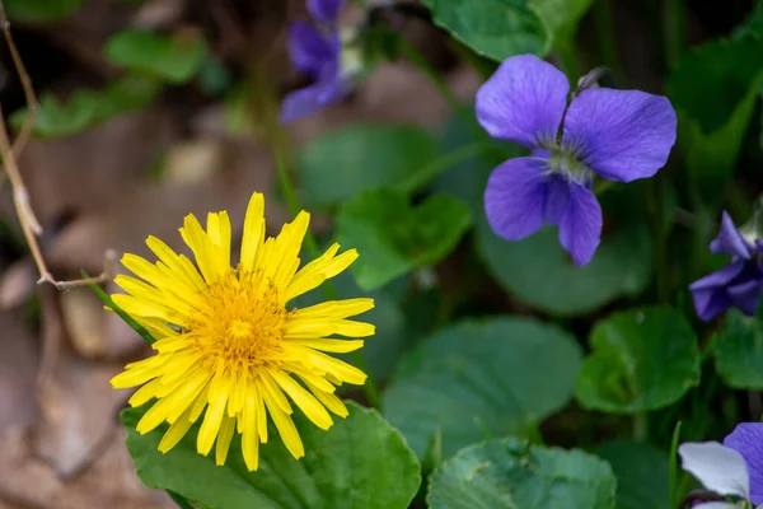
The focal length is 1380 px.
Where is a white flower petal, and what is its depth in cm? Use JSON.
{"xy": [716, 468], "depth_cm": 17.6}
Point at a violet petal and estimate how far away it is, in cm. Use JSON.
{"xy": [621, 132], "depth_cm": 17.5}
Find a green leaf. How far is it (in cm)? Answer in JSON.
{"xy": [481, 382], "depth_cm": 22.8}
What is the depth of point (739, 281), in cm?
19.1
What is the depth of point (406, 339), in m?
0.250
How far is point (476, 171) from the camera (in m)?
0.263
